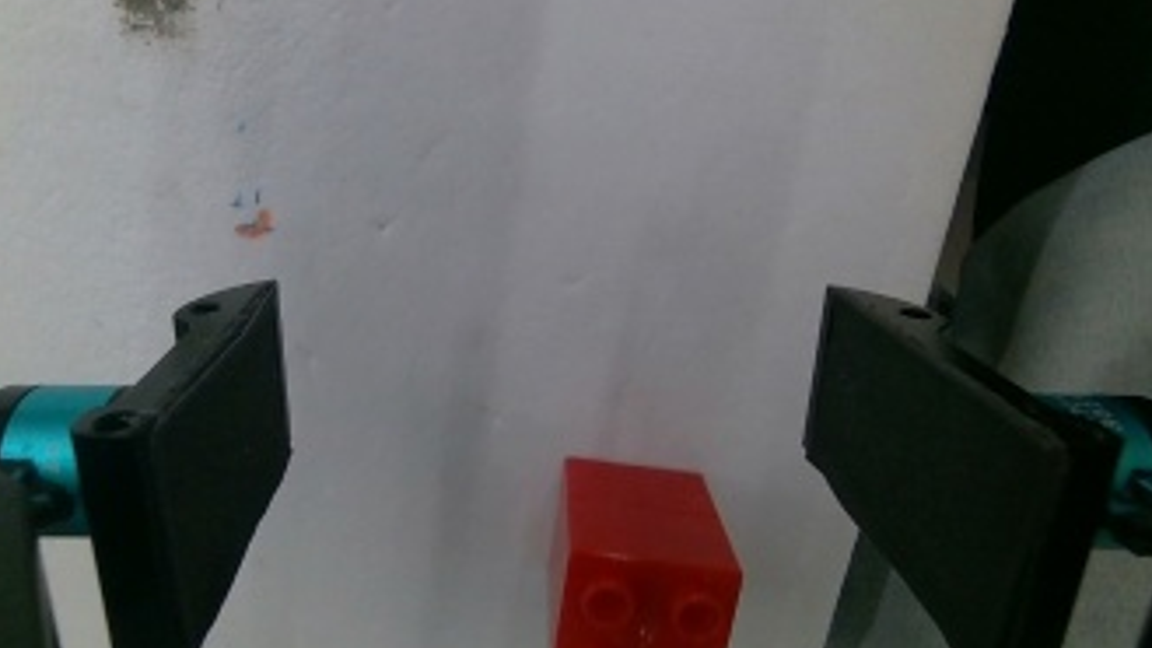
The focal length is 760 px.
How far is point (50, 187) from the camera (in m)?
0.167
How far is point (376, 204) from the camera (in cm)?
16.1
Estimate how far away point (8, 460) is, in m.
0.077
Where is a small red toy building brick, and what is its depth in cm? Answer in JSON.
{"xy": [642, 600], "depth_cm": 13.7}
